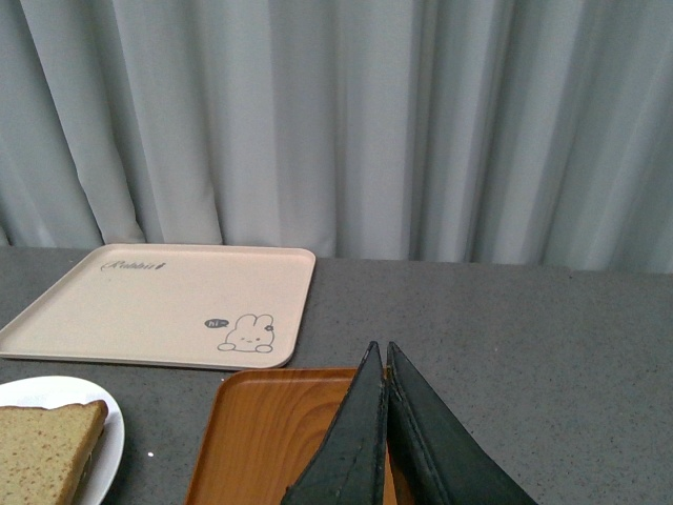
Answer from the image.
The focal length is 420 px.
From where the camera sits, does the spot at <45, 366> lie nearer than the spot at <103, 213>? Yep.
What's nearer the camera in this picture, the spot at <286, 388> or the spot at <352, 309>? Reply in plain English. Should be the spot at <286, 388>.
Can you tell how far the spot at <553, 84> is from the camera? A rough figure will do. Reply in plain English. It's roughly 22 inches from the lens.
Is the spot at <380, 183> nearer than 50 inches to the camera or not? Yep.
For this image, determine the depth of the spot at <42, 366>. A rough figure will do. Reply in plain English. Estimated at 19 inches.
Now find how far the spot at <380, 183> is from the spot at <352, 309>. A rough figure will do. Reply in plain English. Somewhere around 8 inches.
